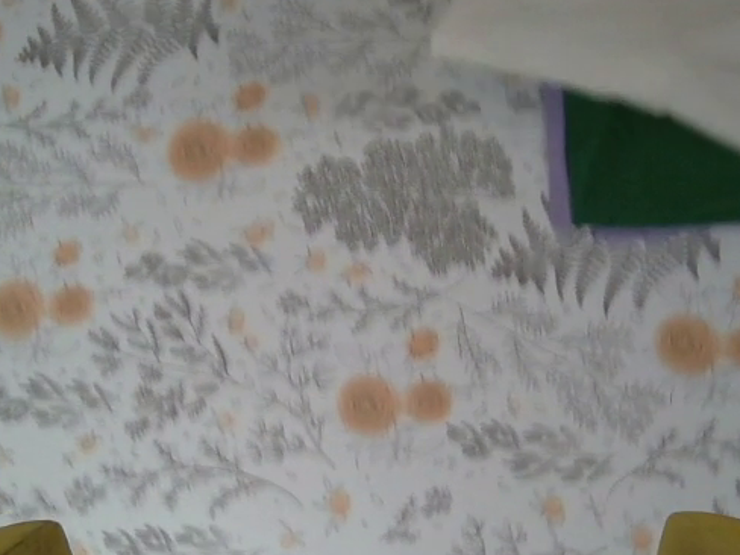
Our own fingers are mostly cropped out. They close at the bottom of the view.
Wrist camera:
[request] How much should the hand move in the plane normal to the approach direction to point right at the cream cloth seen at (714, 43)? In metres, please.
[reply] 0.22 metres to the right, 0.07 metres up
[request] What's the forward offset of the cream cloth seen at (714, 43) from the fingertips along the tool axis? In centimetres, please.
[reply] 32 centimetres
